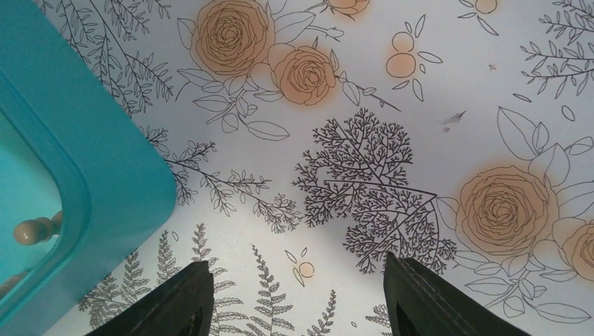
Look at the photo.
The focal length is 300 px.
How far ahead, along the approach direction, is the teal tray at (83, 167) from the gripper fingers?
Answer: 1.7 centimeters ahead.
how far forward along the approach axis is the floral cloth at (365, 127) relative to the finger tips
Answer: That'd be 6.0 centimeters.
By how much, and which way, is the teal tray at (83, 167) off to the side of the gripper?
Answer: Probably 7.4 centimeters left.
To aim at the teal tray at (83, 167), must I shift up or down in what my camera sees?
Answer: Up, as the camera sees it.
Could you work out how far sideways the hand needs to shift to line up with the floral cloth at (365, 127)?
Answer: About 2.7 centimeters right, I think.
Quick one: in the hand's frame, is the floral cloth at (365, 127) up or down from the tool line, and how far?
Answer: Estimate: 3.1 centimeters up.
